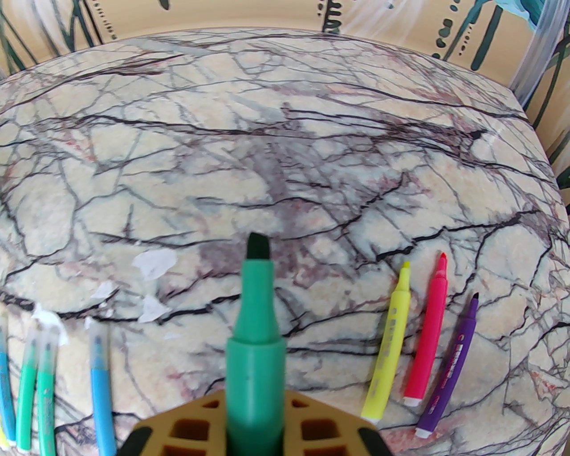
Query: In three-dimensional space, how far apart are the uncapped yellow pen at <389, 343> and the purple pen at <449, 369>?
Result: 60 mm
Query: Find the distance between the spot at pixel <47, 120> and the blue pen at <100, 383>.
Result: 344 mm
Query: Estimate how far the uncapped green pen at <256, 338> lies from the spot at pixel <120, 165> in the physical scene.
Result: 255 mm
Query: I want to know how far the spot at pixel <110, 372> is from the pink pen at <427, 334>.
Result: 233 mm
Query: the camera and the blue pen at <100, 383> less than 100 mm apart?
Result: nope
